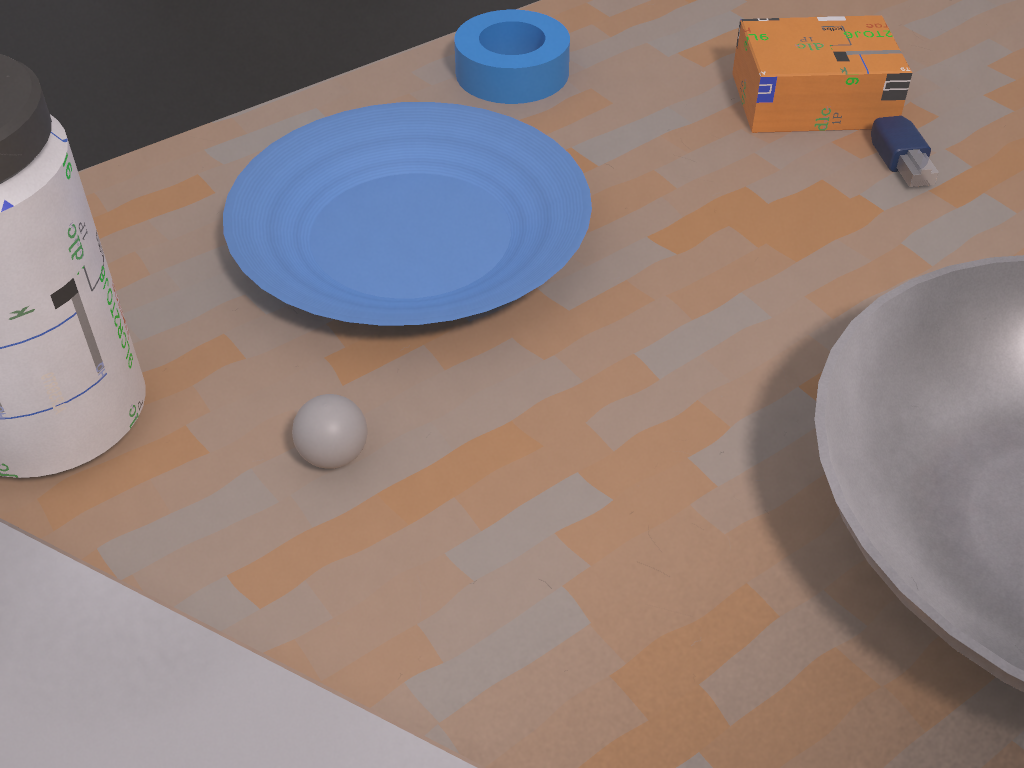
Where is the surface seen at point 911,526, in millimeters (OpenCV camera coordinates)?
(127, 45, 378)

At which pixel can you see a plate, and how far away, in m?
(407, 213), 0.500 m

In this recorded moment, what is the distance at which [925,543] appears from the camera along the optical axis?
14.77 inches

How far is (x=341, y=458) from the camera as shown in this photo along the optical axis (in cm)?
39.5

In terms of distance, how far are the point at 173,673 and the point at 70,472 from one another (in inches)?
4.01

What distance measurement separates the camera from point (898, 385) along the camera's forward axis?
0.407 meters

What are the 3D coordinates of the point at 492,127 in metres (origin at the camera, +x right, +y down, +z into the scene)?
(-0.009, -0.112, 0.522)

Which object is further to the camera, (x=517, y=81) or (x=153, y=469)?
(x=517, y=81)

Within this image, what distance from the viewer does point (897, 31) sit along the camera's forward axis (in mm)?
613

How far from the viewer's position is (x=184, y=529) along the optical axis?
389 millimetres

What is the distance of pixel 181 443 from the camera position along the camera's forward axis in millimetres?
416

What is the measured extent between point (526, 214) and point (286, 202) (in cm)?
10.0

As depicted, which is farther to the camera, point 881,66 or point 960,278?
point 881,66

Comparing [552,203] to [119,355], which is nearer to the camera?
[119,355]

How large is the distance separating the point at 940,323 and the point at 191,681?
0.899 ft

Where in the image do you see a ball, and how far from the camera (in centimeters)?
(329,431), 39.0 centimeters

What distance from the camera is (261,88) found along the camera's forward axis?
1.943m

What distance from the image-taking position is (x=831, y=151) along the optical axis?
0.538 m

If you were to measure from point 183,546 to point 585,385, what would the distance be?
151 millimetres
